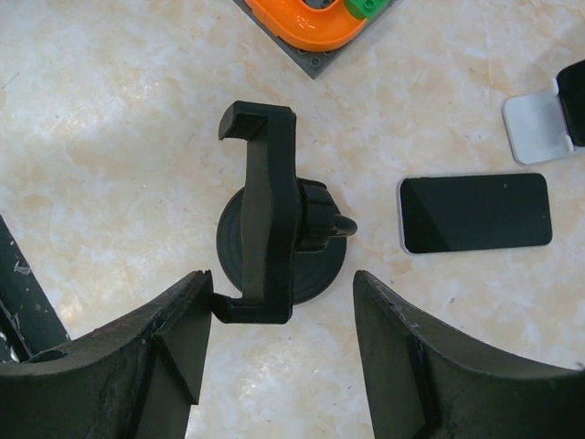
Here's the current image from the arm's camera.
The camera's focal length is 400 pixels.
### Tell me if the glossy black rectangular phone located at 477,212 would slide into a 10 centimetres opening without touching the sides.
yes

